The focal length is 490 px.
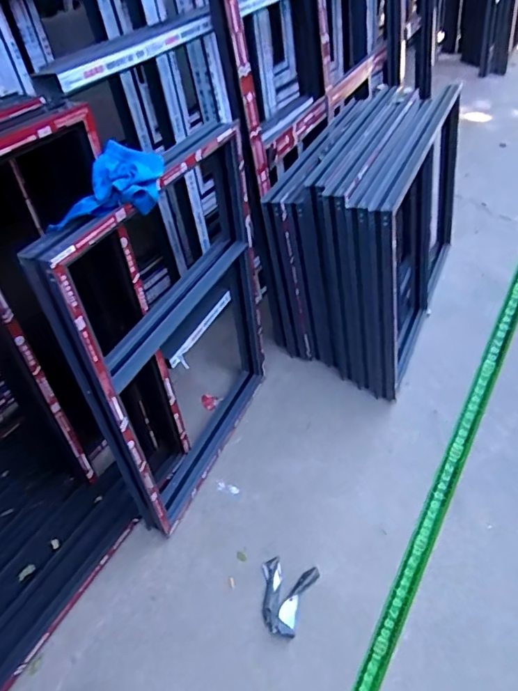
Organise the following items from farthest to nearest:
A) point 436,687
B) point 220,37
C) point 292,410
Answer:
point 292,410
point 220,37
point 436,687

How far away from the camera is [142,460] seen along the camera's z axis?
1170mm

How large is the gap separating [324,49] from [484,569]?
1.814m

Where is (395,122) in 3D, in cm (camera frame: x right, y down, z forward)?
(48.2, -78.7, 172.6)

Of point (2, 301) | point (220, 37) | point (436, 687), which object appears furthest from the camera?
point (220, 37)

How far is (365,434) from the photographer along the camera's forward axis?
5.639 ft

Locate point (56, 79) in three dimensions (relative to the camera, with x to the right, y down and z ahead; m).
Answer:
(-0.378, -0.496, 0.914)

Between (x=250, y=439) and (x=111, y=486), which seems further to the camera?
(x=250, y=439)

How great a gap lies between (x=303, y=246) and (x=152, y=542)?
39.70 inches

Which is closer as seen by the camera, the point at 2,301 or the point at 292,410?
the point at 2,301

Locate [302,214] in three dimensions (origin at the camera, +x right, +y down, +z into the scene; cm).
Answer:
(13.5, -40.6, 151.5)

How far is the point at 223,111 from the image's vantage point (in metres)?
1.604

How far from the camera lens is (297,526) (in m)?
1.486

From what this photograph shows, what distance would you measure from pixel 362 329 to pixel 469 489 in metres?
0.633

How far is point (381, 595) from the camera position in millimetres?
1354

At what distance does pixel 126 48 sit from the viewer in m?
1.027

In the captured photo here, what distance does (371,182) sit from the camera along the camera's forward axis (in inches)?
57.21

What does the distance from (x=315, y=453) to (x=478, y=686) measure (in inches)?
29.70

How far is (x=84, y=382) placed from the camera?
101.5 cm

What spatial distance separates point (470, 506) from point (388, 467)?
0.899 ft

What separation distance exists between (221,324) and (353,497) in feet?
2.629

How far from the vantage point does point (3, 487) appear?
1.400 m

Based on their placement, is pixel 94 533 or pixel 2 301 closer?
pixel 2 301
